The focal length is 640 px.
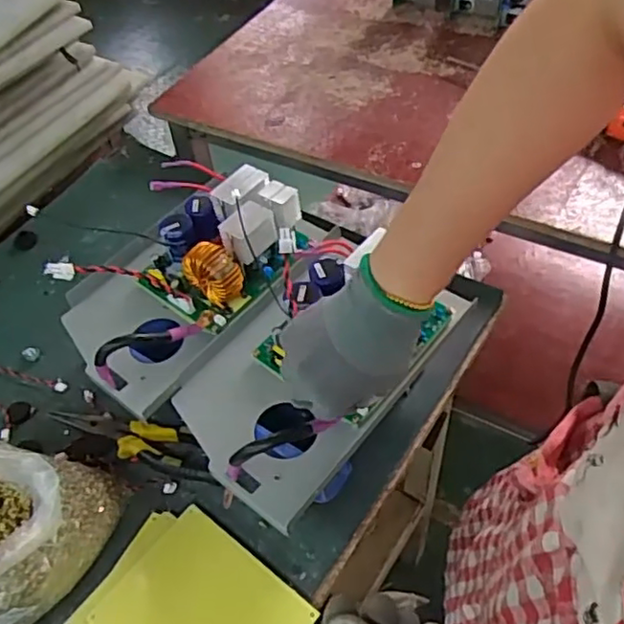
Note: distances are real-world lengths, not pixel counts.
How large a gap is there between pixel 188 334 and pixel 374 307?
24.1 centimetres

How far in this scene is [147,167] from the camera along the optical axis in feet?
2.958

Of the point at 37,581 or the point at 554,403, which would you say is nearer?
the point at 37,581

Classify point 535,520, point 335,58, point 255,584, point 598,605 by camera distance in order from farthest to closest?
point 335,58 → point 255,584 → point 535,520 → point 598,605

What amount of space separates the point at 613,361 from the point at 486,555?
756mm

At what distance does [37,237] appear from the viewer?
32.84 inches

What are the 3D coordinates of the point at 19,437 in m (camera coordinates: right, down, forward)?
(-0.299, 0.129, 0.656)

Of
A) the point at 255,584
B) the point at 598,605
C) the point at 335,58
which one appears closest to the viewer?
the point at 598,605

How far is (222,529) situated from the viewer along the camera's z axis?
0.575 metres

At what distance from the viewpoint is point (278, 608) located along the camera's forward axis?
1.740 ft

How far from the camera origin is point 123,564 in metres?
0.558

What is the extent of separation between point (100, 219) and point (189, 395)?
0.404m

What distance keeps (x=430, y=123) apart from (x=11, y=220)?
0.601m

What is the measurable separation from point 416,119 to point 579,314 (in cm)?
52.8

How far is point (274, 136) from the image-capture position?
83.1cm

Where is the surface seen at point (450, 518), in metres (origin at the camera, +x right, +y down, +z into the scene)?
(0.283, 0.423, 1.316)

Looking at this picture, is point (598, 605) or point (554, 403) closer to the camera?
point (598, 605)

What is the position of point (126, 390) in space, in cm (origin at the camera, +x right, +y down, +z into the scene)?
(-17.0, 7.2, 58.9)

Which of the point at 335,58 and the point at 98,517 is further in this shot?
the point at 335,58

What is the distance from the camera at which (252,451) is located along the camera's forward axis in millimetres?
494

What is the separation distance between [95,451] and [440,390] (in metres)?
0.353

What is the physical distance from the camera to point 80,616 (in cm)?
53.6

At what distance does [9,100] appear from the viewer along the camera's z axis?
32.40 inches
